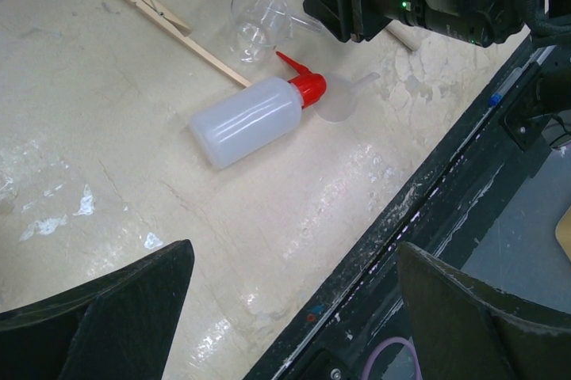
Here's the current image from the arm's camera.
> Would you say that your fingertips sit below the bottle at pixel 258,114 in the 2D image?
Yes.
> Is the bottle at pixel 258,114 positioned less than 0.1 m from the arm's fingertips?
No.
